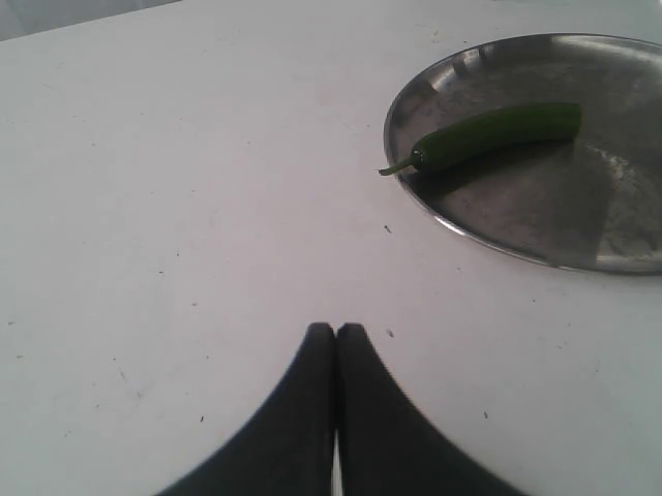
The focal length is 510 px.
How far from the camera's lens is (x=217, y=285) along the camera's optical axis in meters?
0.303

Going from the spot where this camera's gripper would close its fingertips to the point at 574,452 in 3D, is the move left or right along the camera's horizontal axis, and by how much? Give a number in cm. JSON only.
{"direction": "right", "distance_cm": 10.1}

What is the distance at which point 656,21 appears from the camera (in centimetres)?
45.7

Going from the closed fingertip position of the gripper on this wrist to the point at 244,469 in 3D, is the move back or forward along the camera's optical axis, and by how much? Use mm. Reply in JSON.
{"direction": "back", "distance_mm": 56}

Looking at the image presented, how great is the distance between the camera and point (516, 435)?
0.730 feet

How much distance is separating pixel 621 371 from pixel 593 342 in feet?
0.056

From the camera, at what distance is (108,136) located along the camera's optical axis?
1.438ft

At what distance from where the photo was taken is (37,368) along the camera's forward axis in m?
0.278

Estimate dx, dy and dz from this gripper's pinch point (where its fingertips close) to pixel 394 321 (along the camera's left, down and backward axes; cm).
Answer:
(-3.3, 2.0, -15.1)

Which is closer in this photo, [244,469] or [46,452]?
[244,469]

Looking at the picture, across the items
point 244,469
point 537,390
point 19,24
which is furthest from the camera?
point 19,24

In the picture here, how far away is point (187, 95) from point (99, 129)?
83 millimetres

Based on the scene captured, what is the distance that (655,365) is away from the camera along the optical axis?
0.777 feet

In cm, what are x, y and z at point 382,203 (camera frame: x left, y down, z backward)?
(-3.5, -1.5, -33.7)

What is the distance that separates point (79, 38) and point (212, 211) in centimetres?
40.8

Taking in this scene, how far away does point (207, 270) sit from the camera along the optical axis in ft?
1.026

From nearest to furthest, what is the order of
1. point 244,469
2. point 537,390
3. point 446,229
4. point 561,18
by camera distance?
point 244,469
point 537,390
point 446,229
point 561,18

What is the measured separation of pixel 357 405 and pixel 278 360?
0.617 ft

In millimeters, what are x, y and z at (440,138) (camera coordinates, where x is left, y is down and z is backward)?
(-73, -57, -337)

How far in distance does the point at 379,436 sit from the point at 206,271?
0.254m

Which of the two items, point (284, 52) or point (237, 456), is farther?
point (284, 52)

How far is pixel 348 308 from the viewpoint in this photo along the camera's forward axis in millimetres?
280

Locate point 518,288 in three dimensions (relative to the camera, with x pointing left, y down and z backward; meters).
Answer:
(-0.102, 0.034, -0.276)

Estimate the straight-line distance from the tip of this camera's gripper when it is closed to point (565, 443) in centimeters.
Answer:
15.1

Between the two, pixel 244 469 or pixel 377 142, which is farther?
pixel 377 142

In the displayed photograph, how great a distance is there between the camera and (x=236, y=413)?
9.65 inches

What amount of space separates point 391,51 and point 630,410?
0.371m
